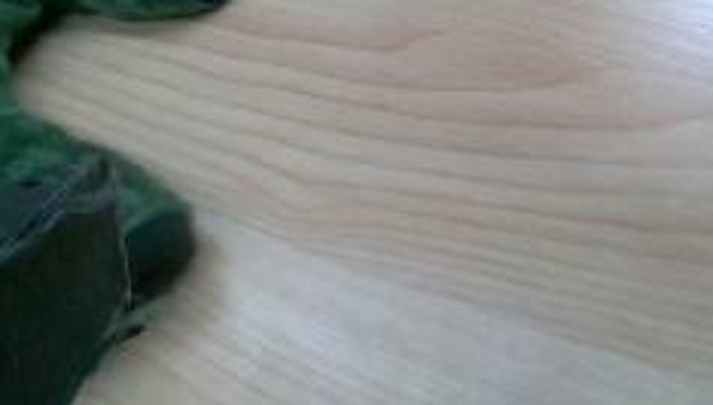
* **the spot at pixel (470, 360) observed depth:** 5.8 in
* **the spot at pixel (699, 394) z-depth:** 5.4 in
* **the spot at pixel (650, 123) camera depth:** 6.9 in
